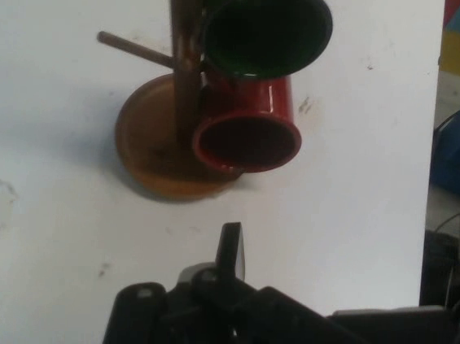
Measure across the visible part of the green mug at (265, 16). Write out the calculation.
True size ≈ 8.3 cm
Endpoints: (203, 16), (330, 16)
Apparent size = 330 − 203 = 127 px
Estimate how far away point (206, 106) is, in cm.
43.5
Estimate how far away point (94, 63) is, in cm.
57.0
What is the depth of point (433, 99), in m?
0.61
